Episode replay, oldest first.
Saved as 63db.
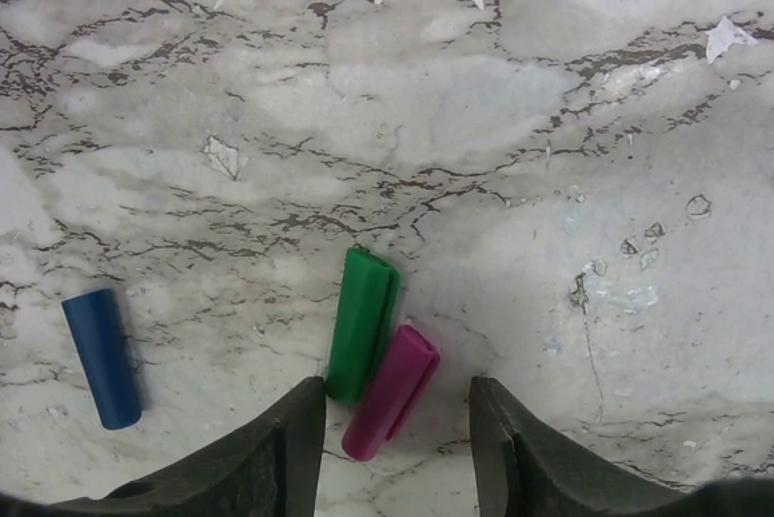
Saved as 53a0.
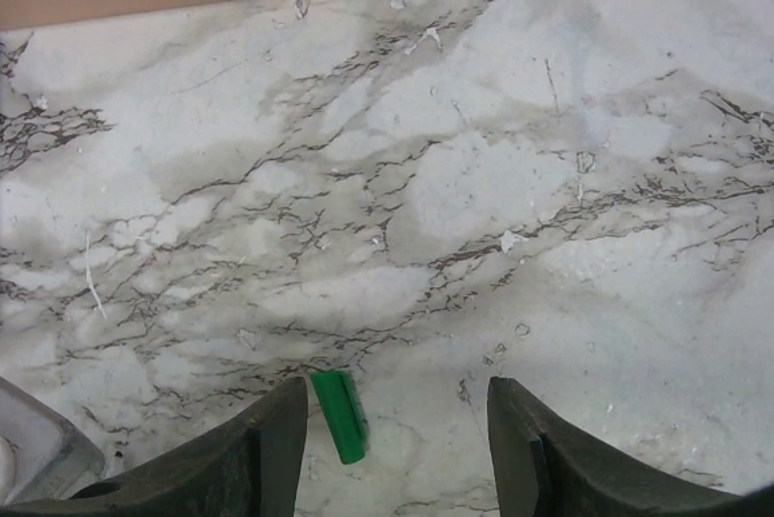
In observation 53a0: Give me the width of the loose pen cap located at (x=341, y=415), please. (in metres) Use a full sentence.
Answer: From the image, the width of the loose pen cap located at (x=341, y=415) is estimated at 0.016 m.
